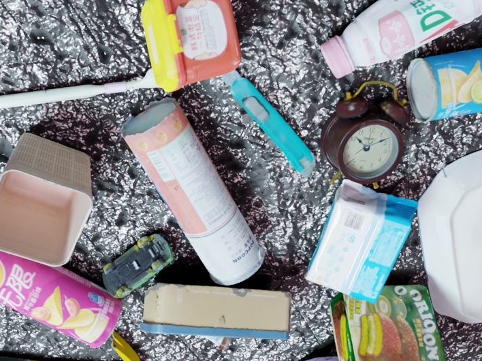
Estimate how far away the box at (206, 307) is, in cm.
74.1
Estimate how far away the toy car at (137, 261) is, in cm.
73.7
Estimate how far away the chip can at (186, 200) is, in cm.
68.7
